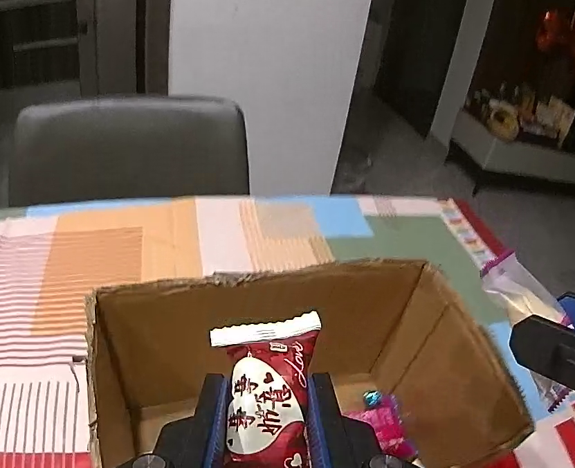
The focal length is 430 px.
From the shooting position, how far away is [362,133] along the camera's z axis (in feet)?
8.88

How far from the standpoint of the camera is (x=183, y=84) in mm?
1226

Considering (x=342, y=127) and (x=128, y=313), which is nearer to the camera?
(x=128, y=313)

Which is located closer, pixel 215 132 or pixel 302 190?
pixel 215 132

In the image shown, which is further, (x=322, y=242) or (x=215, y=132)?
(x=215, y=132)

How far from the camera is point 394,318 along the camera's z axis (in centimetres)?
33.5

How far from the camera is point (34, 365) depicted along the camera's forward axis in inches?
13.31

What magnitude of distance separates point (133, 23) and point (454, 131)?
6.502 feet

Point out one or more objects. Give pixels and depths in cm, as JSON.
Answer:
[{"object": "cardboard box", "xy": [410, 349], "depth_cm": 32.6}, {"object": "red snack packet", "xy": [269, 424], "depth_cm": 10.2}]

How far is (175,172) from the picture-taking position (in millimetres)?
615

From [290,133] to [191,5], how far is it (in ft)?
1.80

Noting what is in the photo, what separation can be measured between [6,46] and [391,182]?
114.81 inches

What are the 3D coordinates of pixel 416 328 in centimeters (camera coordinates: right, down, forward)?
(10.1, 7.2, 31.5)

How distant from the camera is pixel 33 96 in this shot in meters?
2.63

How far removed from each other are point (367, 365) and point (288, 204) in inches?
11.53

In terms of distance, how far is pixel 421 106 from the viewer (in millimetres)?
2883

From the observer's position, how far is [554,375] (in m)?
0.12

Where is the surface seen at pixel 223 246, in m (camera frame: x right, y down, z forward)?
(-0.078, 0.015, 0.514)
